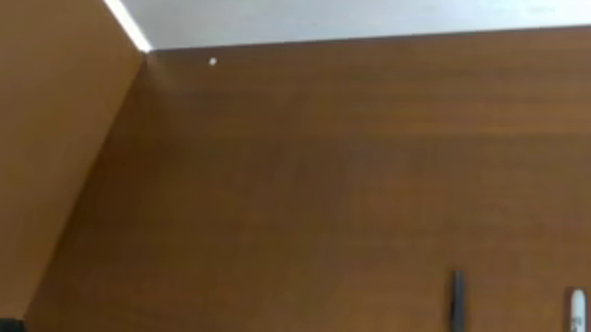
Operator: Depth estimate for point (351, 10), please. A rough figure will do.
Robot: 75 centimeters
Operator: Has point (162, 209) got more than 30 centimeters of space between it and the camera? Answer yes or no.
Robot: yes
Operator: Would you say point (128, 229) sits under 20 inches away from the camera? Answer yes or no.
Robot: no
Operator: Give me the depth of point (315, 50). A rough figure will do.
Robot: 79 centimeters
